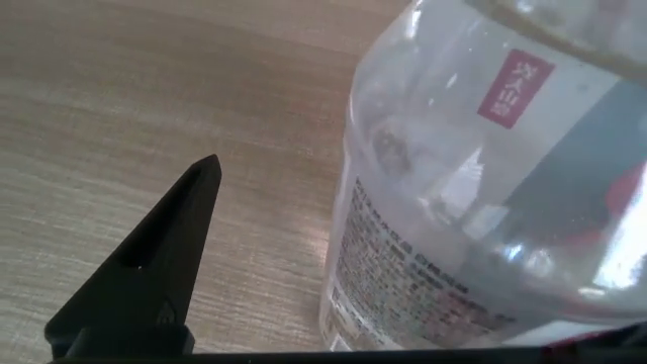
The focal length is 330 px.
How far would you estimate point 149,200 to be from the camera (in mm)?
196

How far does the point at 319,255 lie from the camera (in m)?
0.197

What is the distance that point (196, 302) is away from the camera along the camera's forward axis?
178 millimetres

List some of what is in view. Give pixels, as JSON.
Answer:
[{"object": "bottle", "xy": [485, 202]}]

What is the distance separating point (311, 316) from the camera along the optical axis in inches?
7.18
